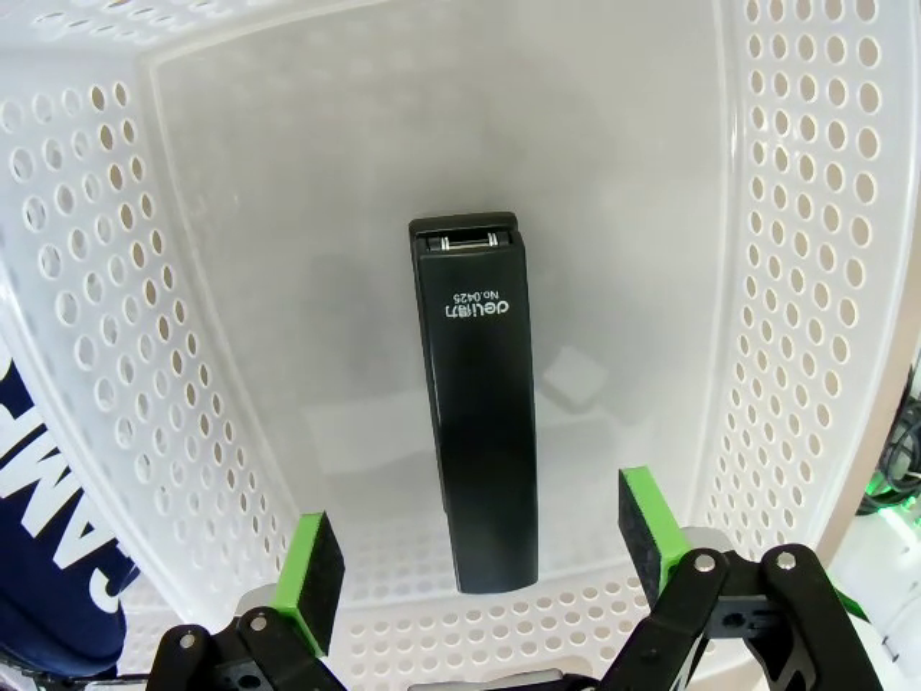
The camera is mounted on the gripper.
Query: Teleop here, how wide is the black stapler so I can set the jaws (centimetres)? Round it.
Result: 3 cm
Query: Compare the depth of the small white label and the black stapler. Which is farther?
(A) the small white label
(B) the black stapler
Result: (A) the small white label
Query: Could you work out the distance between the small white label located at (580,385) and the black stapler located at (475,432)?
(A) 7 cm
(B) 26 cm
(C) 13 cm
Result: (A) 7 cm
